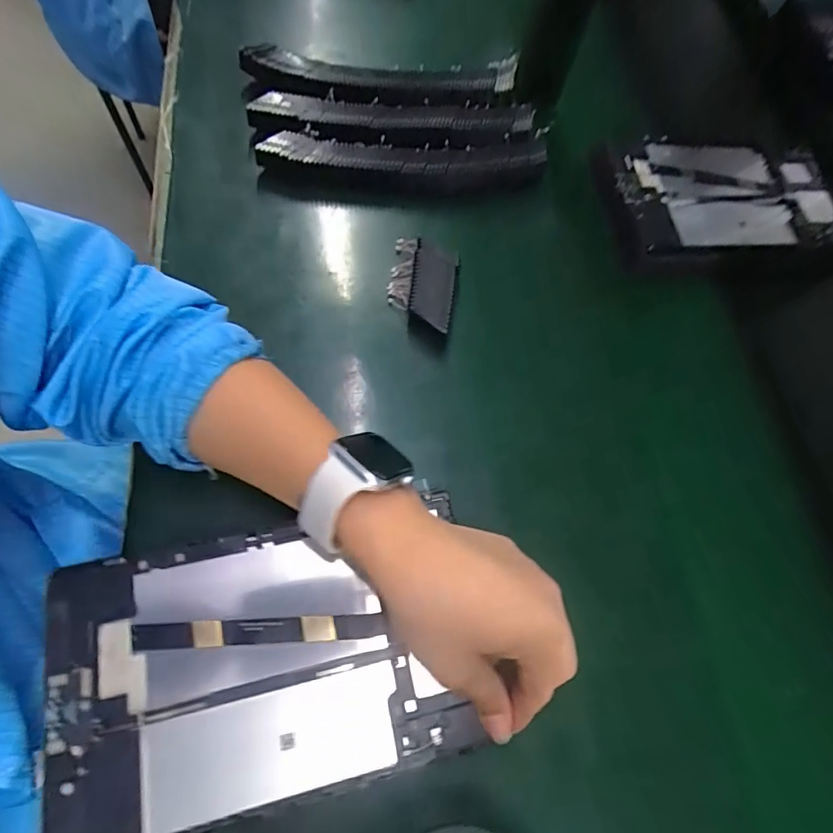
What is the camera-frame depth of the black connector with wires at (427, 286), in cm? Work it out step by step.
Edges: (398, 239), (447, 335)
Real size across the view ≈ 9.2 cm
Size in the image = √((447 - 398)² + (335 - 239)²) = 108 px
Focal length ≈ 470 px
Distance = focal length · real size / size in the image = 470 · 9.2 / 108 = 40.0 cm
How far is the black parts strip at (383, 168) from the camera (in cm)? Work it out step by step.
Edges: (256, 161), (544, 170)
Real size across the view ≈ 27.5 cm
Size in the image = √((544 - 256)² + (170 - 161)²) = 288 px
Distance = focal length · real size / size in the image = 470 · 27.5 / 288 = 44.9 cm
